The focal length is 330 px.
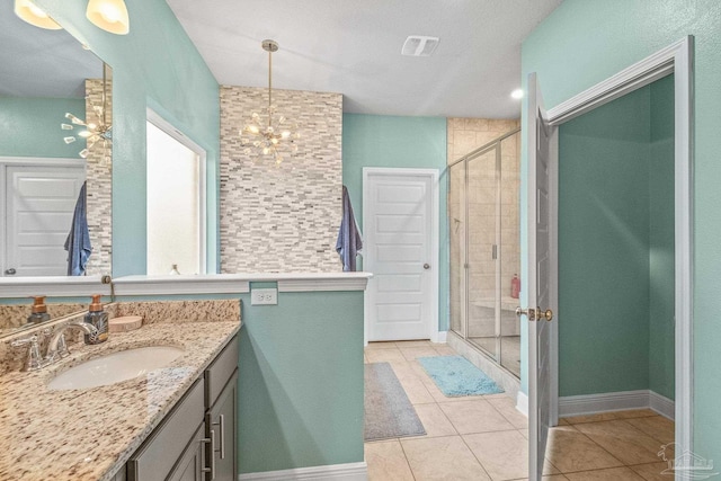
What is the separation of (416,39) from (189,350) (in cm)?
256

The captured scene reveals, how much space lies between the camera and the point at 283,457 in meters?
1.67

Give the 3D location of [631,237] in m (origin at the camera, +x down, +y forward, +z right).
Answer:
(-0.03, 2.46, 2.00)

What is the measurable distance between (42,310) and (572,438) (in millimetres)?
2917

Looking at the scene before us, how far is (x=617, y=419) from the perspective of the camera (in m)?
2.37

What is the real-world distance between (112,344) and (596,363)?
9.71 feet

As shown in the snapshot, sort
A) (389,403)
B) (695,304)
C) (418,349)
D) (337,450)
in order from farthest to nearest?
(418,349) > (389,403) > (337,450) > (695,304)

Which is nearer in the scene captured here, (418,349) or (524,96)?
(524,96)

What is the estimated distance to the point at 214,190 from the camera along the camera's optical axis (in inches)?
128

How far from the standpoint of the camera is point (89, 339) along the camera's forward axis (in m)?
1.28

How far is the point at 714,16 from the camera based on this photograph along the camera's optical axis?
51.5 inches

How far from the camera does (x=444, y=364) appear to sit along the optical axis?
134 inches

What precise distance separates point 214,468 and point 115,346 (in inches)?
23.3

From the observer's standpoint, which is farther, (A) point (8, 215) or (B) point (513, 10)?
(B) point (513, 10)

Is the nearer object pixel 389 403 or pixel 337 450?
pixel 337 450

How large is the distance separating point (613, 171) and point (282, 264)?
117 inches

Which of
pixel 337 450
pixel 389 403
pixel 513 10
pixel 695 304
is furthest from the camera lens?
pixel 389 403

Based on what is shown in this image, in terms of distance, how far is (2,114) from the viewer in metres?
1.03

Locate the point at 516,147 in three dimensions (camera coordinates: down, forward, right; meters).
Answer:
(-0.86, 3.07, 1.44)

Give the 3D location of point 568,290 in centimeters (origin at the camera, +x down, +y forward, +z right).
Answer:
(35, 238, 148)

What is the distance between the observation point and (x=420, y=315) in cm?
423

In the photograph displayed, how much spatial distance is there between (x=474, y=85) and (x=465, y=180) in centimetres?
100

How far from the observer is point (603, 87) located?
1.79 m
